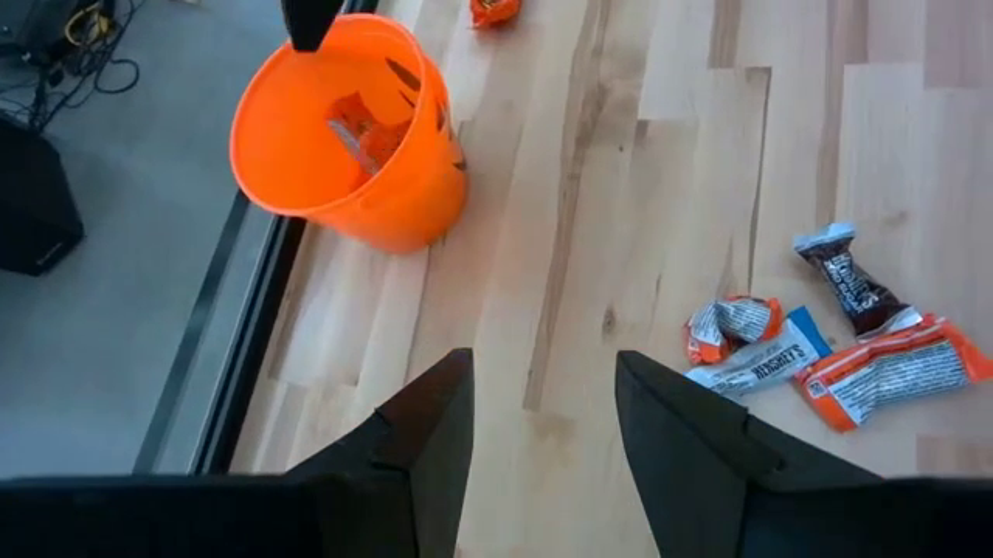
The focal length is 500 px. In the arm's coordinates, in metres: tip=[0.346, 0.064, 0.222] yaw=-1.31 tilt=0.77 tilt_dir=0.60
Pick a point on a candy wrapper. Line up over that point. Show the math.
Candy wrapper: pixel (922, 361)
Where the gripper would land: (632, 436)
Error right in the picture ≈ 0.155 m
Error up in the picture ≈ 0.032 m
Picture right, in the arm's axes = (cos(yaw), sin(yaw)) = (cos(-1.31), sin(-1.31)) = (0.258, -0.966)
Picture up, in the arm's axes = (-sin(yaw), cos(yaw)) = (0.966, 0.258)
Move = error right × picture right + error up × picture up = 0.155 × (0.258, -0.966) + 0.032 × (0.966, 0.258) = (0.071, -0.141) m
New position = tip + move = (0.346, 0.064) + (0.071, -0.141) = (0.417, -0.077) m
Length of the move = √(0.071² + (-0.141)²) = 0.158 m
Lined up to begin with (within 0.02 m)? 0.158 ≥ 0.02, so no
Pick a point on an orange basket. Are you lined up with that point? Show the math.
Orange basket: pixel (370, 75)
Where the gripper would land: (632, 436)
Error right in the picture ≈ -0.160 m
Error up in the picture ≈ 0.259 m
Picture right, in the arm's axes = (cos(yaw), sin(yaw)) = (cos(-1.31), sin(-1.31)) = (0.258, -0.966)
Picture up, in the arm's axes = (-sin(yaw), cos(yaw)) = (0.966, 0.258)
Move = error right × picture right + error up × picture up = -0.160 × (0.258, -0.966) + 0.259 × (0.966, 0.258) = (0.209, 0.221) m
New position = tip + move = (0.346, 0.064) + (0.209, 0.221) = (0.555, 0.285) m
Length of the move = √(0.209² + 0.221²) = 0.304 m
Lined up (within 0.02 m)? 0.304 ≥ 0.02, so no
